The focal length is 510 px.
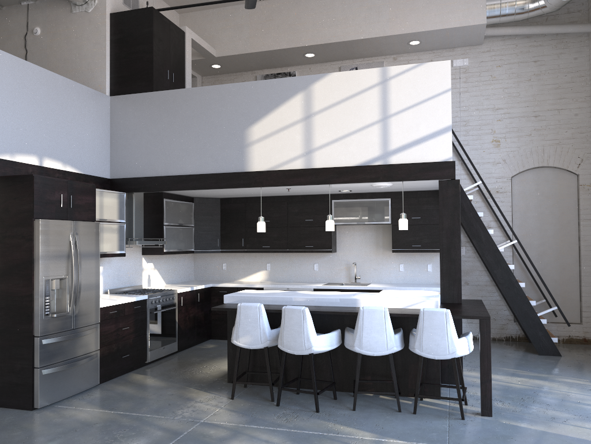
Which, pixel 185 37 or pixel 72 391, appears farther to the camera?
pixel 185 37

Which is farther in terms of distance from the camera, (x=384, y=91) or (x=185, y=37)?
(x=185, y=37)

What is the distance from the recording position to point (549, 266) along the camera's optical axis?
25.5 feet

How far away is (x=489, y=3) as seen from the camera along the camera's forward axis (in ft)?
24.3

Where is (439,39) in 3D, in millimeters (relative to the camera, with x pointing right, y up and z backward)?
(2193, 2903, -7795)

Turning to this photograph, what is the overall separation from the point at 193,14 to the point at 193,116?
3.11 metres

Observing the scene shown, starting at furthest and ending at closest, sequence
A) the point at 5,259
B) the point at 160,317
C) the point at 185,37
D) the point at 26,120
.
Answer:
the point at 185,37 → the point at 160,317 → the point at 26,120 → the point at 5,259

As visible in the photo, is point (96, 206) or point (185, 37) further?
point (185, 37)

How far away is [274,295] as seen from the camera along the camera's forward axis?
5532 mm

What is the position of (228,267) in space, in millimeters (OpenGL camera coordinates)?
(-1145, -652, -8793)

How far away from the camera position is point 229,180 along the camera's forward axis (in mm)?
6256

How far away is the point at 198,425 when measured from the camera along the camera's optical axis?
430 cm

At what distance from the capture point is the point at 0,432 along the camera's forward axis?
418cm

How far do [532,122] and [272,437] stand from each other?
20.6 feet

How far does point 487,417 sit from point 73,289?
13.3ft

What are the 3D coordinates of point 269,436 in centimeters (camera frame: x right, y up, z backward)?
(-20, -163, -405)

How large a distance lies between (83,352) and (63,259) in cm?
101

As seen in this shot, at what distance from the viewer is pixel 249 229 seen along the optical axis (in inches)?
328

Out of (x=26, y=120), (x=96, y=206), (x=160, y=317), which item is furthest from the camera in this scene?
(x=160, y=317)

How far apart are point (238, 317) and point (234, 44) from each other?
16.9 feet

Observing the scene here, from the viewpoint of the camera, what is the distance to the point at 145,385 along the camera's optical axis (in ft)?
18.1

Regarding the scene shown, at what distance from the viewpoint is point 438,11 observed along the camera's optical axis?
24.4ft

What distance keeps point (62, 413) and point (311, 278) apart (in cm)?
449
